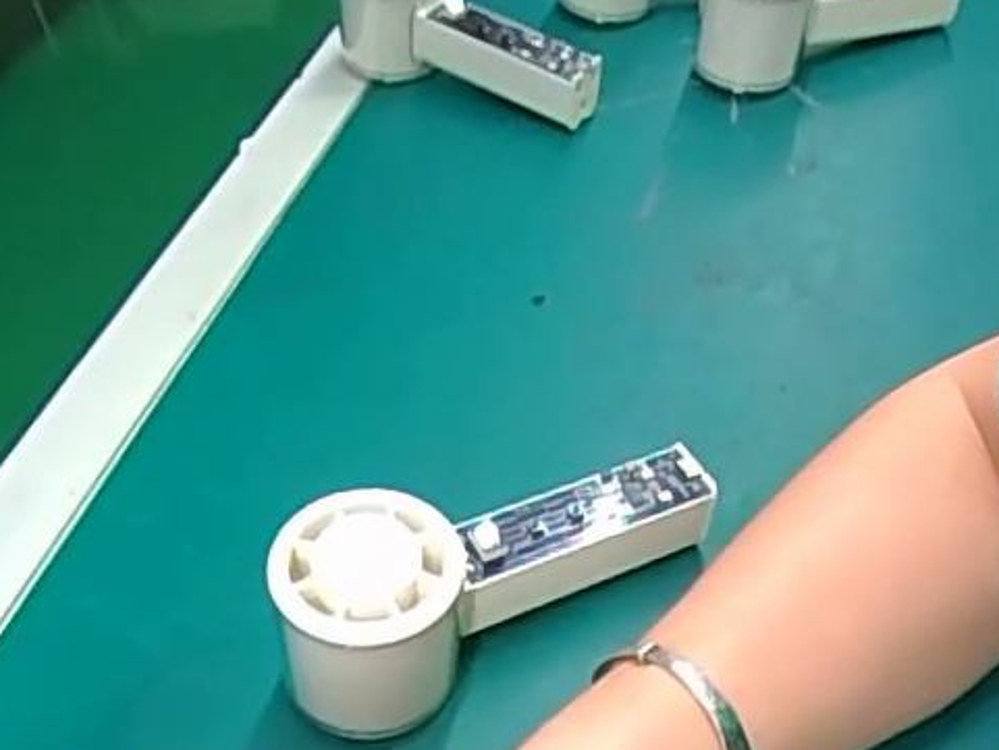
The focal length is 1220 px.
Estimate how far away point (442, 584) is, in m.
0.370
